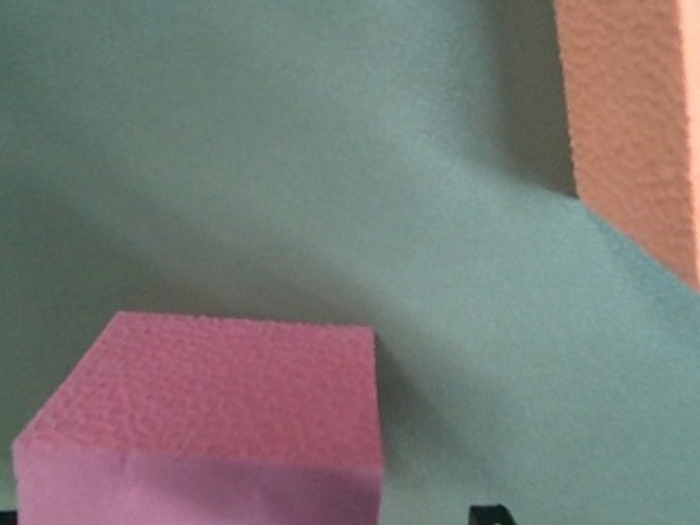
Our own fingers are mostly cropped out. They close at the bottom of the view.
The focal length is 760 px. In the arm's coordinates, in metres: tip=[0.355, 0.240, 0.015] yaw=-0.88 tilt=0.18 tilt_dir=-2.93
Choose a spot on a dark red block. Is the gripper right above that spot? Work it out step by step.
Dark red block: at (207, 524)
Where the gripper would land: (248, 518)
Offset right in the picture ≈ 0.000 m
Offset up in the picture ≈ 0.028 m
Picture right, in the arm's axes = (cos(yaw), sin(yaw)) = (cos(-0.88), sin(-0.88)) = (0.637, -0.771)
Picture up, in the arm's axes = (-sin(yaw), cos(yaw)) = (0.771, 0.637)
Move = offset right × picture right + offset up × picture up = 0.000 × (0.637, -0.771) + 0.028 × (0.771, 0.637) = (0.022, 0.018) m
New position = tip + move = (0.355, 0.240) + (0.022, 0.018) = (0.377, 0.258) m
Distance to move = √(0.022² + 0.018²) = 0.028 m
Lined up (within 0.02 m)? 0.028 ≥ 0.02, so no
